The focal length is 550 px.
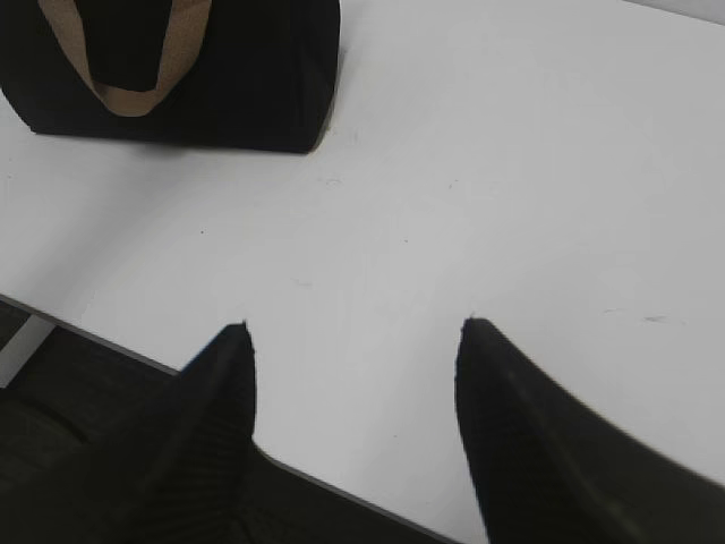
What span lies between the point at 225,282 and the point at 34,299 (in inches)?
4.96

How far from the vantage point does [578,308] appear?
0.368 meters

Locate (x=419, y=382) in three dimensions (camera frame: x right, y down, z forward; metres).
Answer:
(0.033, 0.080, 0.338)

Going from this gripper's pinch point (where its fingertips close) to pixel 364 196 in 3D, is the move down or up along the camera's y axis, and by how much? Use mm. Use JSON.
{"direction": "up", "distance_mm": 68}

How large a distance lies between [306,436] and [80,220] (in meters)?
0.238

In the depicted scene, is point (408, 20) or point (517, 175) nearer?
point (517, 175)

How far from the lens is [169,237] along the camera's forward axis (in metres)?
0.404

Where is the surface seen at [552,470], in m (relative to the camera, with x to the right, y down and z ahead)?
(0.024, 0.028, 0.072)

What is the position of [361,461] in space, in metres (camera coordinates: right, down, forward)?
(-0.002, 0.117, 0.311)

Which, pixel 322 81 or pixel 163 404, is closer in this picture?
pixel 163 404

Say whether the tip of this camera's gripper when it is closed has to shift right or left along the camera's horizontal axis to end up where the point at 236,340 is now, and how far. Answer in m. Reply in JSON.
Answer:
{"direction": "left", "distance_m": 0.023}

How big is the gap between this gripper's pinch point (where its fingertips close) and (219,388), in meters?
0.038

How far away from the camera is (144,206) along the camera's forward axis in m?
0.422

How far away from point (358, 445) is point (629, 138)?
0.334m

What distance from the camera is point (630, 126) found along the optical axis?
1.547 feet

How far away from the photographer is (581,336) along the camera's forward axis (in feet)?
1.168

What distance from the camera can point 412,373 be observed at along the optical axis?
342 millimetres

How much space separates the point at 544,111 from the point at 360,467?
33.5 centimetres

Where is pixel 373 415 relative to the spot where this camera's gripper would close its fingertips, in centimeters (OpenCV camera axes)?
(0.6, 7.1, 20.6)

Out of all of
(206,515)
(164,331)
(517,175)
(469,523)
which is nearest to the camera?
(206,515)

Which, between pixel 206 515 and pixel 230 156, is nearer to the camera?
pixel 206 515

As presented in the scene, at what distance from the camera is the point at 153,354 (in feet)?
1.148

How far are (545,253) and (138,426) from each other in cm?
35.4

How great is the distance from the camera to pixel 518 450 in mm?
85

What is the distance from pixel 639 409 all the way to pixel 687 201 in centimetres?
18.1

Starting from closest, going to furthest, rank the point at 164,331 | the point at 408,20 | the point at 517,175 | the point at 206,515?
the point at 206,515, the point at 164,331, the point at 517,175, the point at 408,20

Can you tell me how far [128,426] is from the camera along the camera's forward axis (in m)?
0.080
